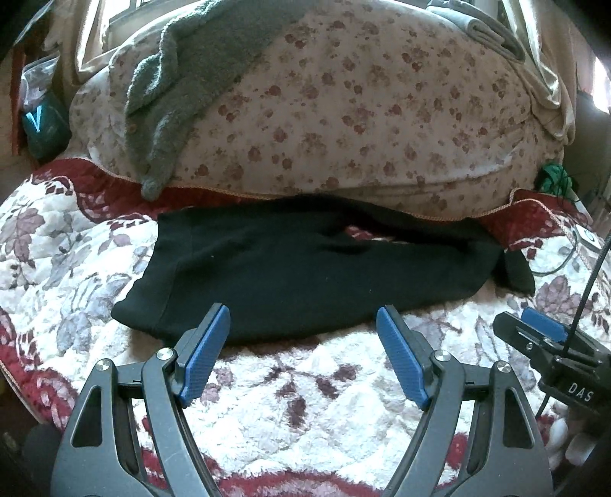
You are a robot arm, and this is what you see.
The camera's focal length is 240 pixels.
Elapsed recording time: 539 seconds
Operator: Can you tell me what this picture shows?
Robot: A black garment lies on a white and red floral cover in front of a flower-patterned backrest, with blue-padded gripper jaws in the foreground.
Operator: Need the farther of pixel 265,217 and pixel 191,267 from the camera.
Robot: Pixel 265,217
Operator: In the actual world, the grey fleece throw located at 180,88 is how far from the spot located at 306,401? In cm, please.
Robot: 56.6 cm
Operator: which one closer to camera, the black pants located at 313,275 or the grey fleece throw located at 180,88?
Robot: The black pants
Operator: Depth reading at the spot located at 306,401? In cm, please.
Robot: 16.5 cm
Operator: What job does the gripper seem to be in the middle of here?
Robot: Handling or folding clothing
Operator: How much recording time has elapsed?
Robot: 539 seconds
